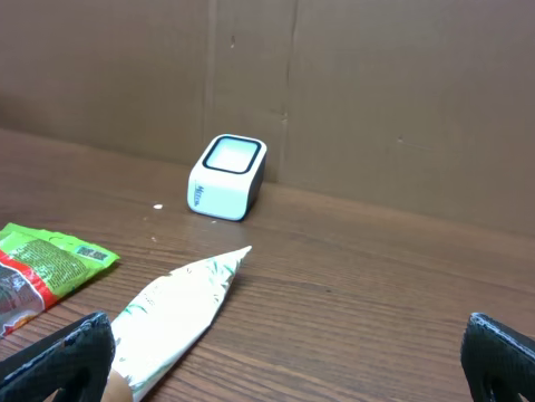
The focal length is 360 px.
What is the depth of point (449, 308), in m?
0.40
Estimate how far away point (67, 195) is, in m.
0.53
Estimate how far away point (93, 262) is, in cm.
36.9
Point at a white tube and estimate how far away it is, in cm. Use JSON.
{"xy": [166, 317], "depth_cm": 29.5}
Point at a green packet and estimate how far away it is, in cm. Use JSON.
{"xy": [2, 277], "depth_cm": 31.7}
